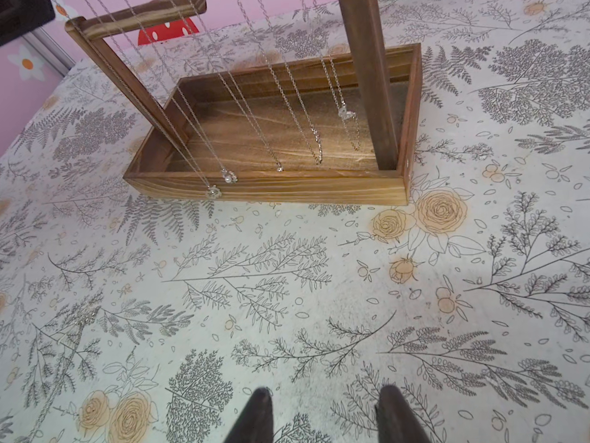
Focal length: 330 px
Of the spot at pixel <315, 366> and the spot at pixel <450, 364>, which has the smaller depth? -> the spot at pixel <450, 364>
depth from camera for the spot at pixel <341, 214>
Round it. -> around 0.29 m
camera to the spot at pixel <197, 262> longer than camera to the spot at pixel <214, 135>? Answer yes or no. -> no
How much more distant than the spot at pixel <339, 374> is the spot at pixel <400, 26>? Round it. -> around 0.17 m
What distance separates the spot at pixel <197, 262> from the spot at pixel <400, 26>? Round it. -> around 0.35 m
